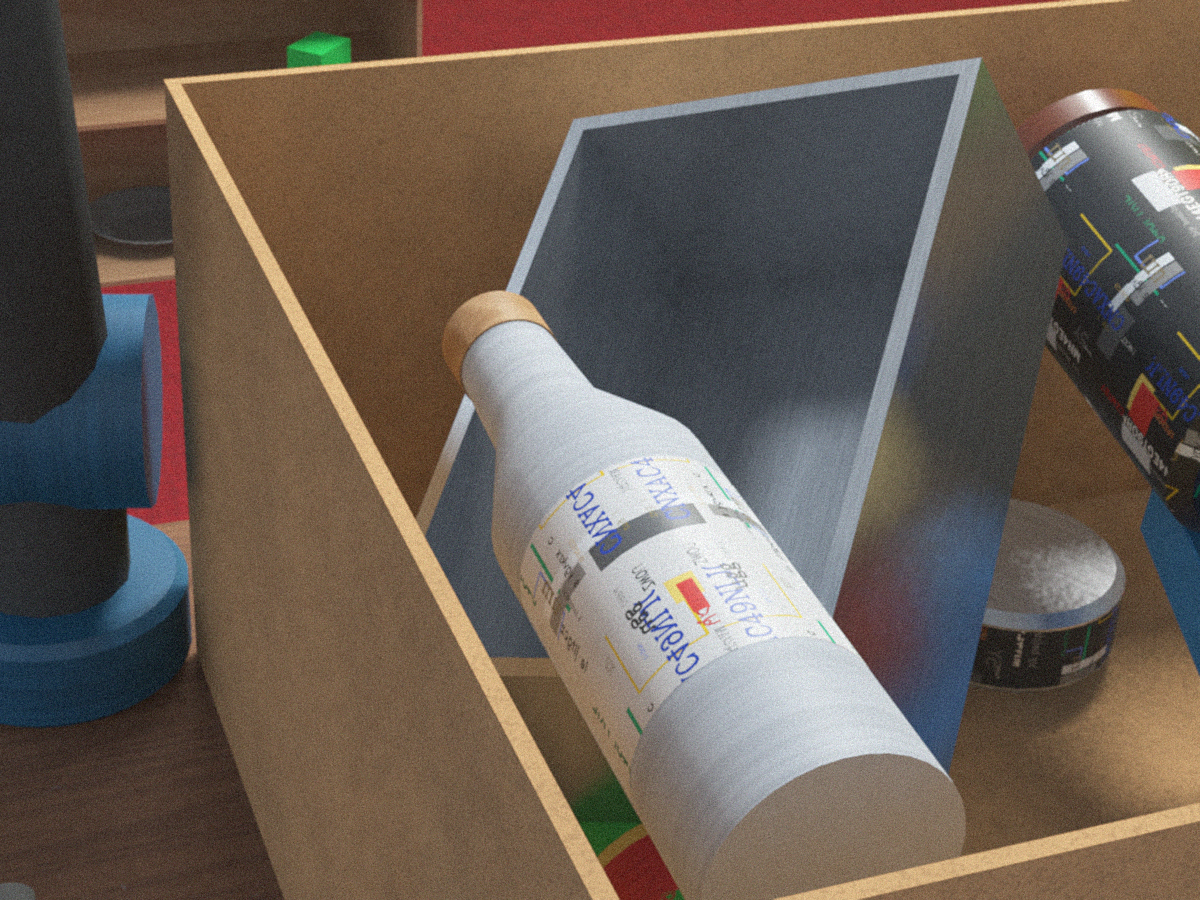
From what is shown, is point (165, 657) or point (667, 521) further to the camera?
point (165, 657)

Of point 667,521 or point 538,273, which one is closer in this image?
point 667,521

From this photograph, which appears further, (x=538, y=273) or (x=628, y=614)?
(x=538, y=273)

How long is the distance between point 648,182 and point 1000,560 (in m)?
0.206

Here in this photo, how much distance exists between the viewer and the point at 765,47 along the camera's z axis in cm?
75.1

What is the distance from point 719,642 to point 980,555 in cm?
16.4

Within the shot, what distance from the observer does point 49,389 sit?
699 millimetres

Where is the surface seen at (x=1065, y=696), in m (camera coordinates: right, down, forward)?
(0.168, 0.089, 0.796)

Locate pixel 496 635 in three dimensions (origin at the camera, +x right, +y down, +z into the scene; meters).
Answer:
(-0.030, 0.054, 0.644)

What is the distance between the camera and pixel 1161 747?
774mm

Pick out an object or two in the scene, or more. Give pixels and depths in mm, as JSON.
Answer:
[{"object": "bottle", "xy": [690, 636], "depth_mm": 474}]

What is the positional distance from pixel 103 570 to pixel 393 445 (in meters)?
0.109

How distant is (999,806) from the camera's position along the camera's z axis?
0.742 m

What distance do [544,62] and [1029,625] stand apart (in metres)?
0.260

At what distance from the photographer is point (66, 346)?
2.261 ft

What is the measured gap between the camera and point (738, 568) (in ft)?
1.610

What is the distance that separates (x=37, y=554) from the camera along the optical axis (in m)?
0.740

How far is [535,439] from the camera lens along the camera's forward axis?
54.6 cm
